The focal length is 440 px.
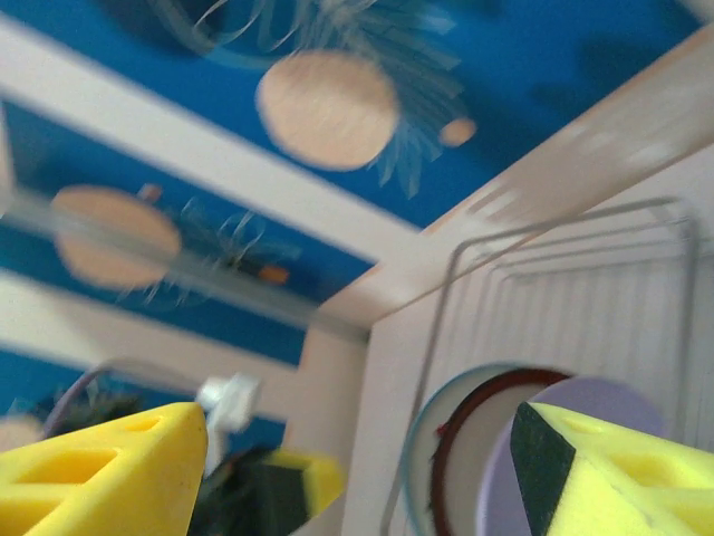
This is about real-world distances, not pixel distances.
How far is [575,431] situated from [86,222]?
931mm

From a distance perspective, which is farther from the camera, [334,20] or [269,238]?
[269,238]

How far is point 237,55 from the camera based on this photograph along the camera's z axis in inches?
19.03

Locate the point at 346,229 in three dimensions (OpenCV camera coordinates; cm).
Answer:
(-1.4, -6.4, 73.0)

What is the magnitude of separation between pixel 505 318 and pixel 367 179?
0.278m

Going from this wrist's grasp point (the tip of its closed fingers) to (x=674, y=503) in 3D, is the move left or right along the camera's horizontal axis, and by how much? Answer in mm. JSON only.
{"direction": "right", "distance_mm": 41}

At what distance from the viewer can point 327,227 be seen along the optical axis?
732mm

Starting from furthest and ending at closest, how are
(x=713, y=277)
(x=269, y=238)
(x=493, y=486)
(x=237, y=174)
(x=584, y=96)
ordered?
(x=269, y=238)
(x=237, y=174)
(x=584, y=96)
(x=713, y=277)
(x=493, y=486)

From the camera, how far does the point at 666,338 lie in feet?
1.370

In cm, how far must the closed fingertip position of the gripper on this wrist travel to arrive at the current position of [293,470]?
25.6

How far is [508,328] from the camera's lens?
23.92 inches

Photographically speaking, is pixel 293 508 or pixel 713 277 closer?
pixel 293 508

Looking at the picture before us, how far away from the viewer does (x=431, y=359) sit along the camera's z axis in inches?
29.80

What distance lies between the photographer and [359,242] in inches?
29.77

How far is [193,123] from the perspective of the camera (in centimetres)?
57.9

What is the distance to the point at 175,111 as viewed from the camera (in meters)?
0.567

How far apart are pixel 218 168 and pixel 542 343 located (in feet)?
1.671

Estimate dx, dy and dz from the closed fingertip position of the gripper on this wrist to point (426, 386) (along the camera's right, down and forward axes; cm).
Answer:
(12.0, 16.7, 64.5)

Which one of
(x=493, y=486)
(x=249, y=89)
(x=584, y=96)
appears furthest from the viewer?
(x=249, y=89)

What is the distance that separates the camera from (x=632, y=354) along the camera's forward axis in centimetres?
43.8

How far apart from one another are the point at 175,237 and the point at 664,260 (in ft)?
2.523

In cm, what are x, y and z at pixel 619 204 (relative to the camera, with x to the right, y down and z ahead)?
(32.6, -7.8, 53.5)

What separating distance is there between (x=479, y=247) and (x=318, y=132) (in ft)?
1.055

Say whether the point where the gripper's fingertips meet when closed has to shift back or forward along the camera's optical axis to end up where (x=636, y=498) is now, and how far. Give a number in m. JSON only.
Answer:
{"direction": "back", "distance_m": 0.036}

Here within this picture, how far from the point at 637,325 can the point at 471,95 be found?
0.299 m

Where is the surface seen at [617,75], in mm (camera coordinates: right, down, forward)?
(263, -193, 435)

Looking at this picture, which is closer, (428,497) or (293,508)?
(293,508)
